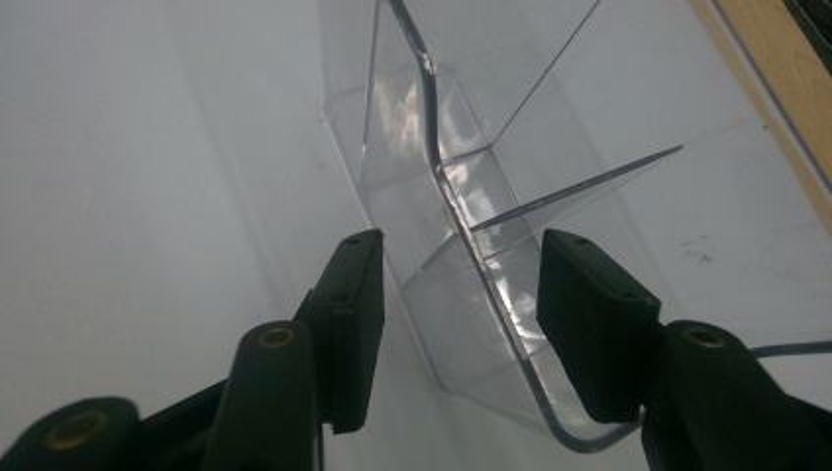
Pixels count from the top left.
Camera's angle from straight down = 18°
